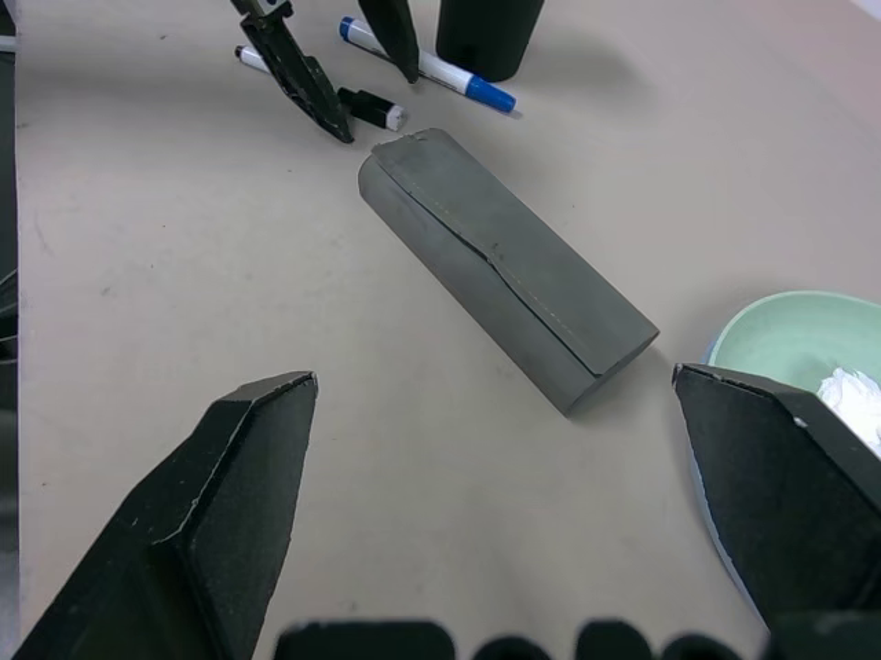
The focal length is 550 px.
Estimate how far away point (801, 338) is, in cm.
25.9
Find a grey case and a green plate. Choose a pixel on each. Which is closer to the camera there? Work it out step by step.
Grey case: pixel (570, 330), depth ≈ 21.6 cm
Green plate: pixel (790, 337), depth ≈ 25.7 cm
Depths: 21.6 < 25.7
Closer to the camera: grey case
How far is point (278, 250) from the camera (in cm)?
24.7
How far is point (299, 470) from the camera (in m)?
0.097
